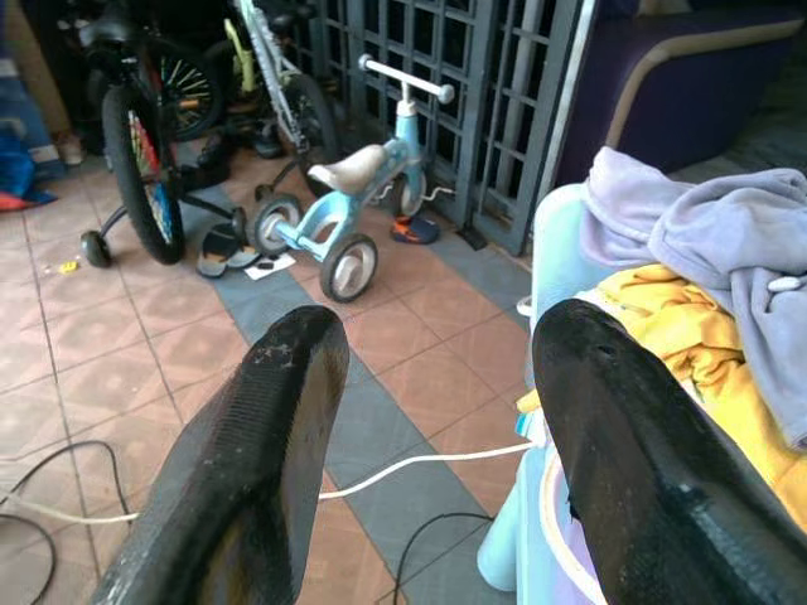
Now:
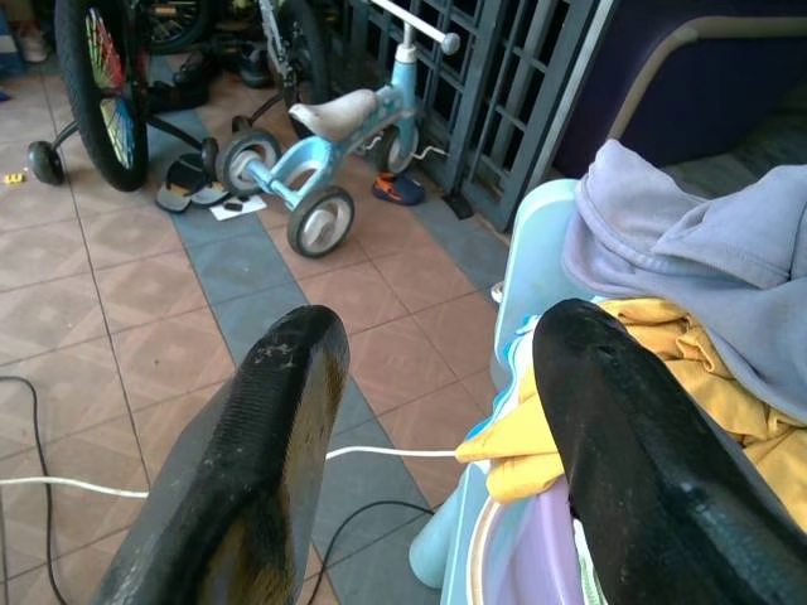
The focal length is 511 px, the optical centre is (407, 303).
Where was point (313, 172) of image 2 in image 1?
[335, 224]
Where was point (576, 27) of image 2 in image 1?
[557, 63]
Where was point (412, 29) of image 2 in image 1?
[409, 86]
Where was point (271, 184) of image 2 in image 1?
[299, 240]
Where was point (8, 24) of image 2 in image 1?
[49, 135]
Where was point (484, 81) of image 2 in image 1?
[480, 122]
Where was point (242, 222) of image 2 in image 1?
[276, 278]
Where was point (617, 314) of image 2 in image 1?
[630, 280]
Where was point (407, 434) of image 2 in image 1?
[457, 451]
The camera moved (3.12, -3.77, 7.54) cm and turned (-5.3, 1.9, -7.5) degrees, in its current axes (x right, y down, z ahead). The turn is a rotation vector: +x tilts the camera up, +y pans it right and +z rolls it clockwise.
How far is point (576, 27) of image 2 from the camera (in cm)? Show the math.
Match in image 1: (557, 63)
Lens distortion: small
With the camera's turn undone = (557, 63) rotated by (5.3, -1.9, 7.5) degrees = (580, 27)
Shift in x = 580 - 576 = 4 px, too small to triangulate
Depth by eye ~ 99.0 cm
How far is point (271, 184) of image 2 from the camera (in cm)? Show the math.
Match in image 1: (299, 240)
Lens distortion: small
With the camera's turn undone = (299, 240) rotated by (5.3, -1.9, 7.5) degrees = (292, 176)
Shift in x = 292 - 271 = 21 px
Pixels from centre = 292 - 407 = -115 px
Depth = (focal length * move right - pixels from centre * move ahead) / shift = (511 * 3.12 - (-115) * 7.54) / 21 = (1594.32 - (-867.1)) / 21 = 2461.42 / 21 = 117.2 cm
